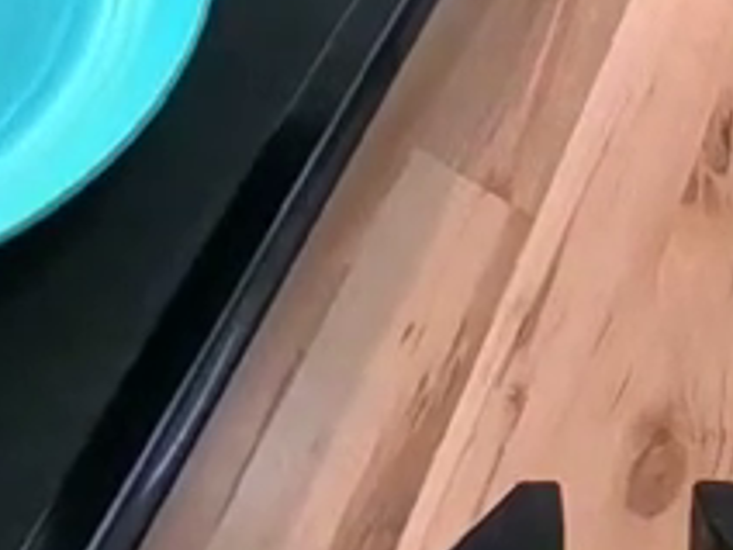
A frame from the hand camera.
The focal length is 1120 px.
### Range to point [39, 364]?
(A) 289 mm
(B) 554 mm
(A) 289 mm

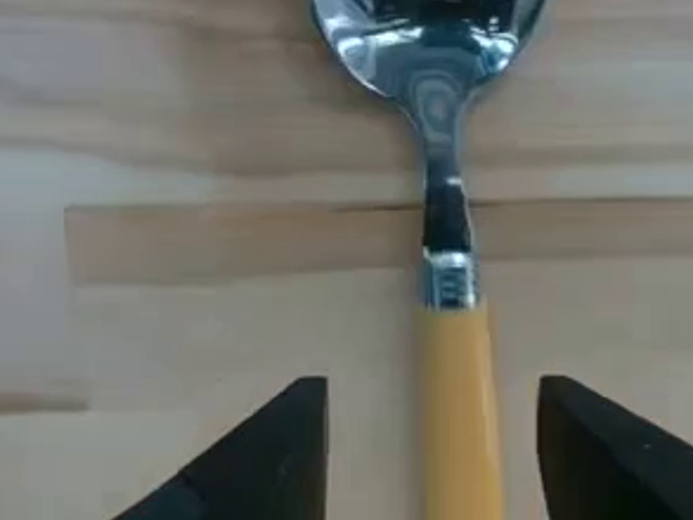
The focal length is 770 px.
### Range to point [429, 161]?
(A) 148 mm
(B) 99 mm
(A) 148 mm

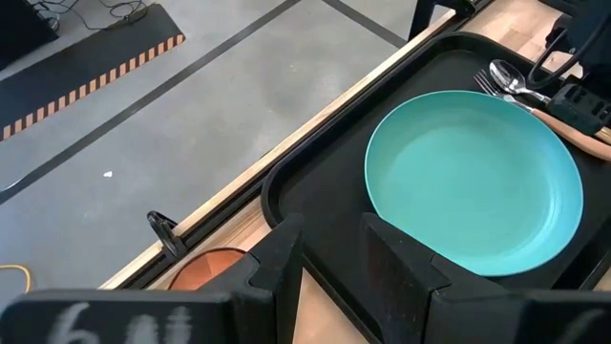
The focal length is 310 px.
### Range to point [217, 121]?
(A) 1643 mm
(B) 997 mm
(A) 1643 mm

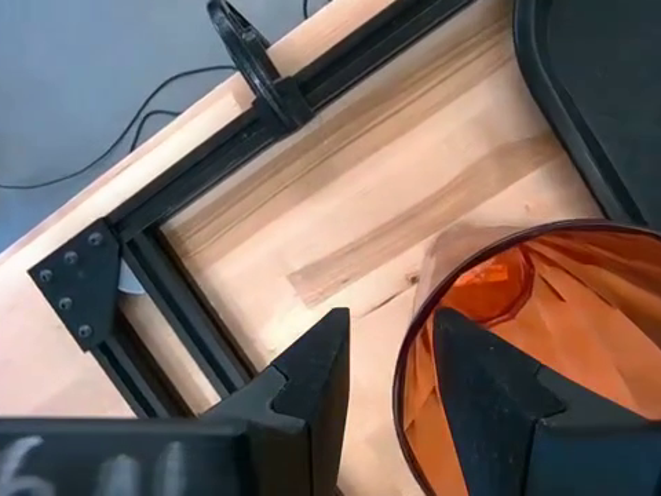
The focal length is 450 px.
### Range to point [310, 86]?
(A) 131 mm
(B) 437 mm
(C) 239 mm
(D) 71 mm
(C) 239 mm

